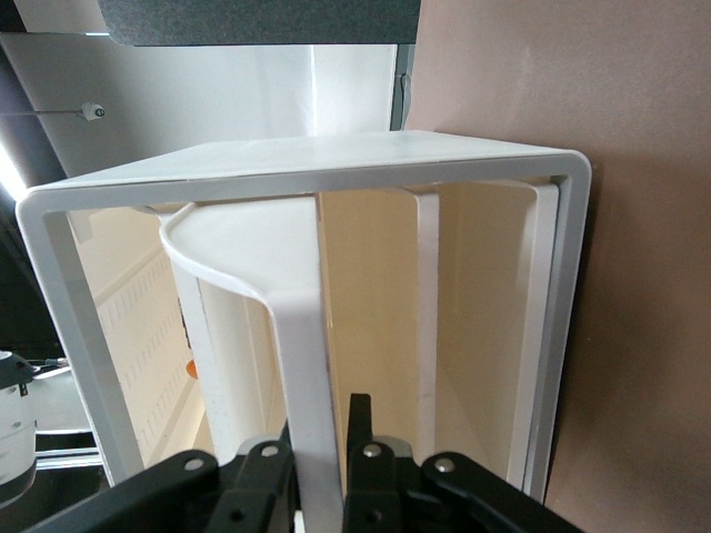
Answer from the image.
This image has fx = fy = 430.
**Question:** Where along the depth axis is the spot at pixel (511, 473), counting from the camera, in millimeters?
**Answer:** 312 millimeters

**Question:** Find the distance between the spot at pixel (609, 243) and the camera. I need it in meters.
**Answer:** 0.227 meters

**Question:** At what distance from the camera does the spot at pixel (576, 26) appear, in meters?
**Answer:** 0.246 meters

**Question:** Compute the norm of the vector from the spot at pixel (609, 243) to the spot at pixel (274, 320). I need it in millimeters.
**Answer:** 195 millimeters

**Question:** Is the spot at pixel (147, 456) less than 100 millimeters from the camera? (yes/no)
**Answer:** No

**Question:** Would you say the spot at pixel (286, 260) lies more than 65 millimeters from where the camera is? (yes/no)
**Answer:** Yes

